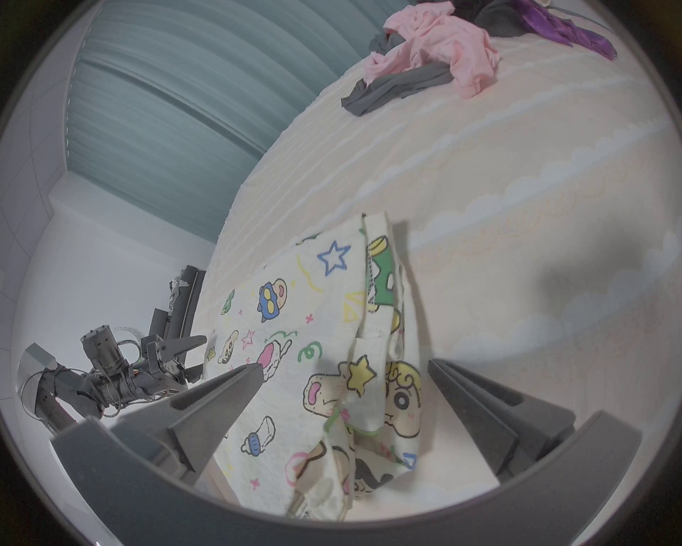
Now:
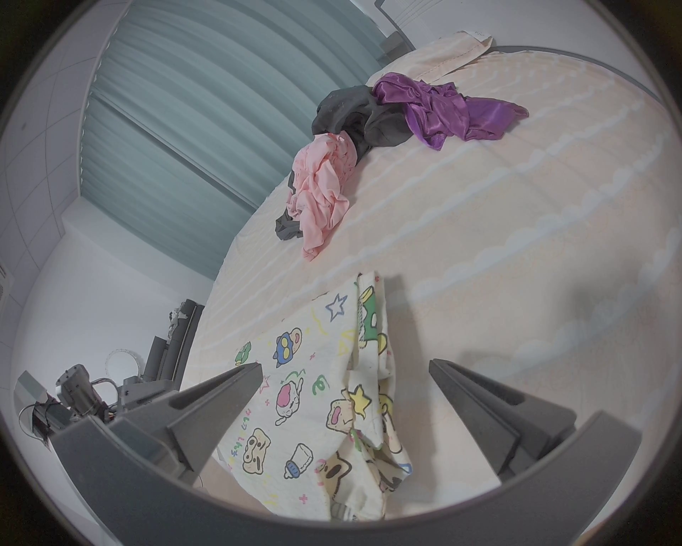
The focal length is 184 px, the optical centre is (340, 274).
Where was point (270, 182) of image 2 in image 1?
[283, 121]
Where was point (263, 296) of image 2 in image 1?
[358, 168]
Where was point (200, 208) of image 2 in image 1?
[201, 159]
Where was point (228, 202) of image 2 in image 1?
[234, 149]
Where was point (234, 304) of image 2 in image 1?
[267, 225]
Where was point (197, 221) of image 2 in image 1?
[197, 175]
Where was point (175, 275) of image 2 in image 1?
[174, 240]
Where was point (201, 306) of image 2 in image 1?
[203, 270]
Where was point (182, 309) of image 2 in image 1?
[183, 276]
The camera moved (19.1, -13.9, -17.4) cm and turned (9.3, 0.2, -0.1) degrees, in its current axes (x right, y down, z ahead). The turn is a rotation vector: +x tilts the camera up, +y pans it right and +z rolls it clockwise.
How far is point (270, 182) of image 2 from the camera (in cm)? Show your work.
In image 1: (283, 121)
Lens distortion: too large to triangulate
Depth ≈ 144.9 cm
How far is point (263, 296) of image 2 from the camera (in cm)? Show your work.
In image 1: (358, 168)
Lens distortion: too large to triangulate
Depth ≈ 39.0 cm
